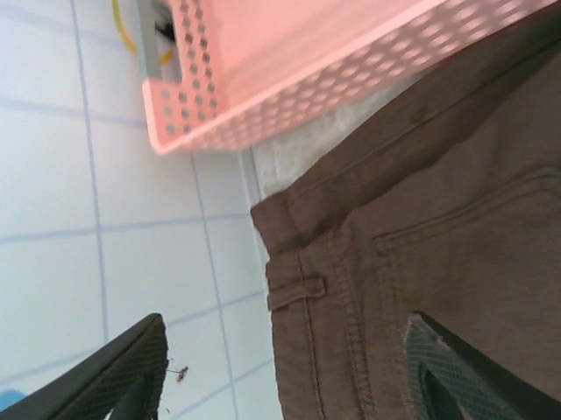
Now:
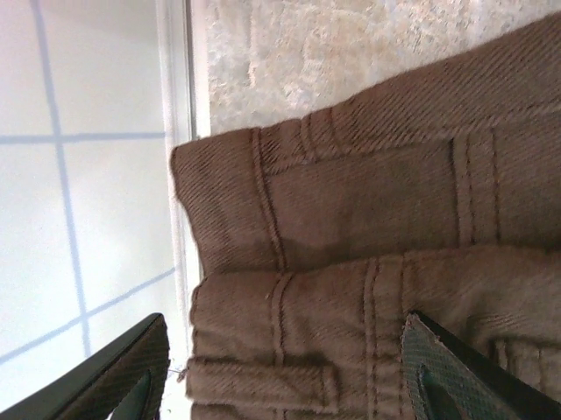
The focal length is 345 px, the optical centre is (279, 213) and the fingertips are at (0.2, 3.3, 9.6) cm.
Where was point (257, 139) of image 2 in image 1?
[281, 195]
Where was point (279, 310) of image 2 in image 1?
[297, 257]
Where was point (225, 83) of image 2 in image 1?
[268, 179]
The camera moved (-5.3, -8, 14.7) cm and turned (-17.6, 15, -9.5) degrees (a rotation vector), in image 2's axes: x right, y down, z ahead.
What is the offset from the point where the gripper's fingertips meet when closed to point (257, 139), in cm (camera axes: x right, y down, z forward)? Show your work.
In image 1: (281, 195)
Lens distortion: small
Without the rotation = (281, 195) rotated by (17.6, -15, 9.5) degrees = (198, 73)
Disparity in y = 73 - 139 = -66 px
Pixels from centre = 73 - 213 = -140 px
Depth = (focal length * move down - pixels from centre * move ahead) / disparity = (345 * (-8) - (-140) * 14.7) / (-66) = (-2760 - (-2058)) / (-66) = -702 / (-66) = 10.6 cm
Right of the camera = (x - centre x) * depth / focal length = (257 - 279) * 10.6 / 345 = -0.7 cm
Down from the camera = (y - centre y) * depth / focal length = (139 - 213) * 10.6 / 345 = -2.3 cm
From the fingertips = (right, down, depth) - fingertips = (-0.7, -2.3, 10.6) - (0.2, 3.3, 9.6) = (-0.9, -5.6, 1.0) cm
Would the fingertips close on that exact spot? no
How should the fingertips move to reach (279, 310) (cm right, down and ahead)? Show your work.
In image 1: (297, 257)
Lens distortion: small
Without the rotation = (297, 257) rotated by (17.6, -15, 9.5) degrees = (206, 144)
Disparity in y = 144 - 310 = -166 px
Pixels from centre = 144 - 213 = -69 px
Depth = (focal length * move down - pixels from centre * move ahead) / disparity = (345 * (-8) - (-69) * 14.7) / (-166) = (-2760 - (-1014.3)) / (-166) = -1745.7 / (-166) = 10.5 cm
Right of the camera = (x - centre x) * depth / focal length = (279 - 279) * 10.5 / 345 = 0.0 cm
Down from the camera = (y - centre y) * depth / focal length = (310 - 213) * 10.5 / 345 = 3.0 cm
From the fingertips = (right, down, depth) - fingertips = (0.0, 3.0, 10.5) - (0.2, 3.3, 9.6) = (-0.2, -0.3, 0.9) cm
Would the fingertips close on that exact spot? maybe
